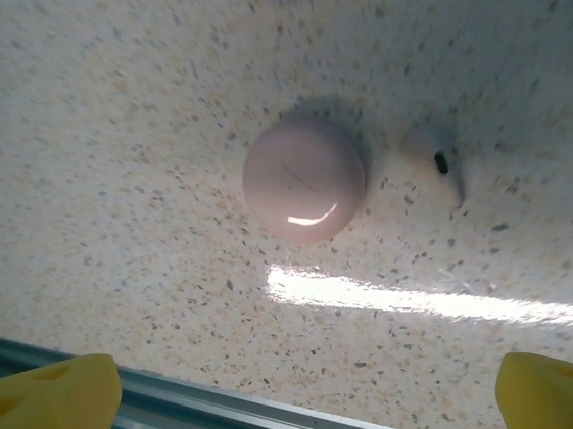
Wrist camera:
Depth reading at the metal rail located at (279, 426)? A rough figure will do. Roughly 20 centimeters.
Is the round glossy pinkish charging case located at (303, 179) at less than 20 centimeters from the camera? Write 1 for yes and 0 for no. 1
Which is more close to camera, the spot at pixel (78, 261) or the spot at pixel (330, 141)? Closer: the spot at pixel (330, 141)
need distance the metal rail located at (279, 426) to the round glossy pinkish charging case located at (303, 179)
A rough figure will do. Somewhere around 13 centimeters.
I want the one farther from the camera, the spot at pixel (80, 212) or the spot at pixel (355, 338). The spot at pixel (80, 212) is deeper.
